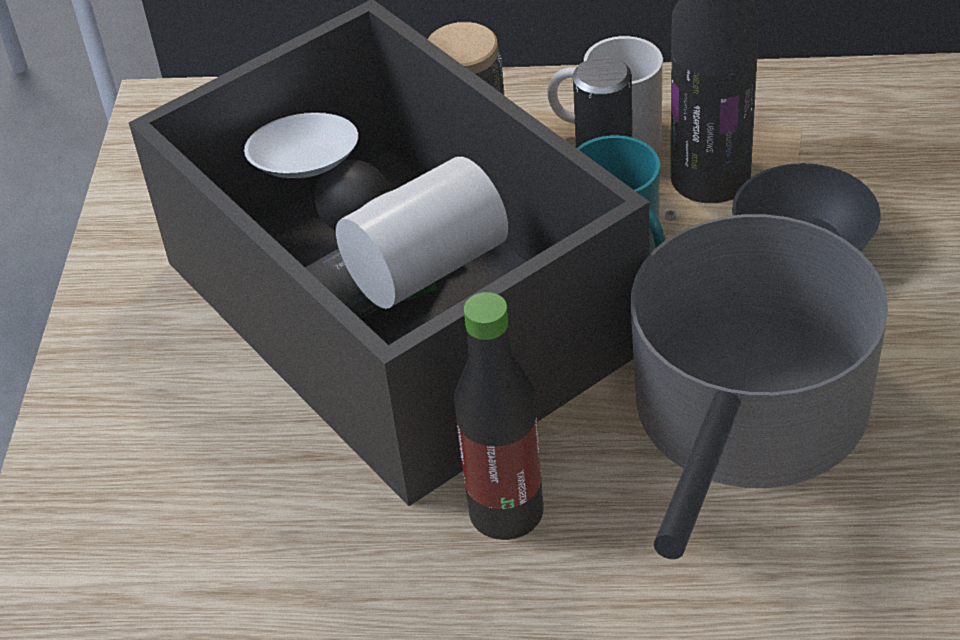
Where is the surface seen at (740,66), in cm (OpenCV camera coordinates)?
(22.7, -22.1, 146.9)

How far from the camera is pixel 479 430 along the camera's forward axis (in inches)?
48.57

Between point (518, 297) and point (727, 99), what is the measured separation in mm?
326

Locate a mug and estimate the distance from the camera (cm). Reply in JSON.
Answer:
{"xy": [422, 231], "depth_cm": 130.9}

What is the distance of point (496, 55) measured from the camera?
5.075ft

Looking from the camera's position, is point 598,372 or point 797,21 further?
point 797,21

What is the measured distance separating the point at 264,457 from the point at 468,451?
22.2 cm

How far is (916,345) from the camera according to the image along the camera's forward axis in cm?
143.5

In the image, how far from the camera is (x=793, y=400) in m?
1.26

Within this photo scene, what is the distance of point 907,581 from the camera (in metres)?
1.27

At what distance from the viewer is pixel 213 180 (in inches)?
60.43

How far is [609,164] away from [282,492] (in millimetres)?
414

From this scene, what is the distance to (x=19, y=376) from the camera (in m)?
2.54

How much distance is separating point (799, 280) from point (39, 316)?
153.6 cm

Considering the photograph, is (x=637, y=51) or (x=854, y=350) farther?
(x=637, y=51)

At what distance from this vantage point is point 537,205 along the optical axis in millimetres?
1463

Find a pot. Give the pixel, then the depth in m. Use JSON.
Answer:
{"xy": [753, 338], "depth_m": 1.448}

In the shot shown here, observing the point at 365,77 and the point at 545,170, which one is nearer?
the point at 545,170

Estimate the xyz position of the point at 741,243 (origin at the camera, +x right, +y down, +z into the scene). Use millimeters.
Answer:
(219, -64, 1414)
